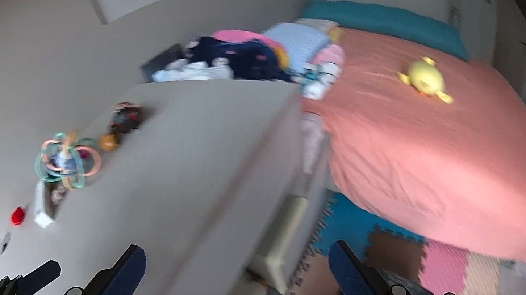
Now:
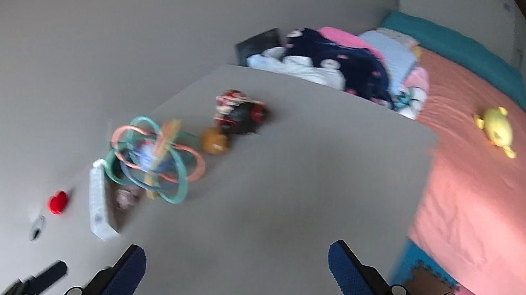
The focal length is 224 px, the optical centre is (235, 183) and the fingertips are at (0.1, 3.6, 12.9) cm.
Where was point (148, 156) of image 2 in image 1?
[62, 158]
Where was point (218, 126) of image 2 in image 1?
[109, 129]
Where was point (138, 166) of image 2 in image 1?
[58, 168]
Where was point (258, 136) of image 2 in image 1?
[140, 131]
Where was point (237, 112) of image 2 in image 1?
[120, 116]
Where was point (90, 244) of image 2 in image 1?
[41, 238]
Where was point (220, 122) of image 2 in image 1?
[111, 126]
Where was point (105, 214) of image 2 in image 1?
[43, 208]
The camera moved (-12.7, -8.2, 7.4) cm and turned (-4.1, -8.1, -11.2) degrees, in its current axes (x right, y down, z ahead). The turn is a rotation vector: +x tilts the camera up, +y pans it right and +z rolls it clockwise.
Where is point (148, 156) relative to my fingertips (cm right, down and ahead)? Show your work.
Same point in image 1: (62, 158)
Lens distortion: too large to triangulate
Depth ~ 23.4 cm
Right of the camera ~ -9.6 cm
Down from the camera ~ -3.0 cm
Offset = (right, down, depth) - fingertips = (-9.6, -3.0, 23.4) - (0.1, 3.6, 12.9) = (-9.7, -6.6, 10.5) cm
Would the fingertips close on that exact spot? no
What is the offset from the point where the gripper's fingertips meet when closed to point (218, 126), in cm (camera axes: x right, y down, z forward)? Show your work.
Same point in image 1: (109, 129)
Lens distortion: too large to triangulate
Depth ~ 28.8 cm
Right of the camera ~ -2.3 cm
Down from the camera ~ -7.6 cm
Offset = (right, down, depth) - fingertips = (-2.3, -7.6, 28.8) - (0.1, 3.6, 12.9) = (-2.4, -11.2, 15.9) cm
Would the fingertips close on that exact spot? no
